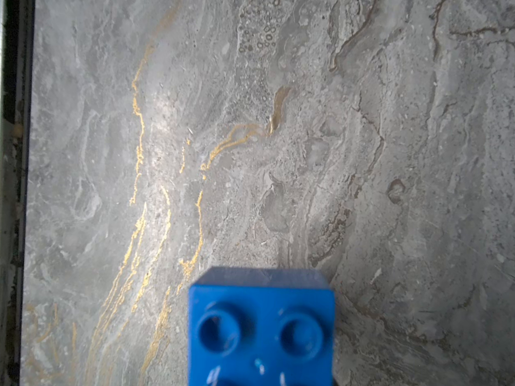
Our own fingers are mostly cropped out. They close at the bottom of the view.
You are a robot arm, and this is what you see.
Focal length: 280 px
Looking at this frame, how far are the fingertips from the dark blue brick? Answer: about 1.6 in
